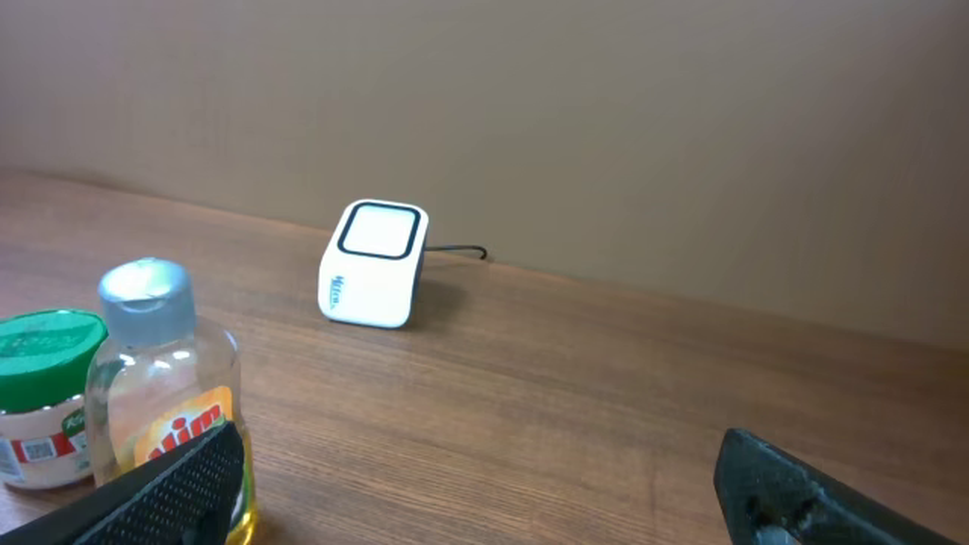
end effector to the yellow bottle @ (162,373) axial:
9 centimeters
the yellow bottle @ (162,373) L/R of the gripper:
left
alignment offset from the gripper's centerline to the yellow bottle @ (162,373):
left: 13 centimeters and down: 5 centimeters
